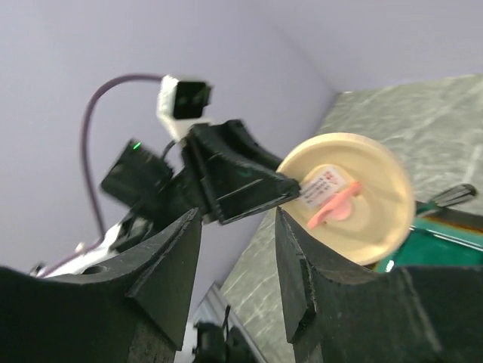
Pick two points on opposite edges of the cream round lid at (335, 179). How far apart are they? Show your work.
True size ≈ 11.1 cm
Opposite edges: (299, 145), (402, 242)
Size in the image = √((402 − 299)² + (242 − 145)²) = 141 px
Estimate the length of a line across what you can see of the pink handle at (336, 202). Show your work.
True size ≈ 5.7 cm
Opposite edges: (308, 226), (359, 183)
Size in the image = √((359 − 308)² + (226 − 183)²) = 67 px
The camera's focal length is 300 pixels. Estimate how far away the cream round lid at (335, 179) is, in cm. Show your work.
Distance from the camera = focal length × true size ÷ size in the image = 300 × 11.1 ÷ 141 = 23.6 cm
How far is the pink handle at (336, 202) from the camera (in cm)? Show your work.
Distance from the camera = focal length × true size ÷ size in the image = 300 × 5.7 ÷ 67 = 25.5 cm
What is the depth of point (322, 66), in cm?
89.0
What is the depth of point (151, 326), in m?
0.077
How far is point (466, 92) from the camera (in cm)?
57.4
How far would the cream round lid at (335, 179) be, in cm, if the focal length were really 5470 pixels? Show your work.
Distance from the camera = focal length × true size ÷ size in the image = 5470 × 11.1 ÷ 141 = 430.6 cm
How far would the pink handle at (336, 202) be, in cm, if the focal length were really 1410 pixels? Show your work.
Distance from the camera = focal length × true size ÷ size in the image = 1410 × 5.7 ÷ 67 = 120.0 cm
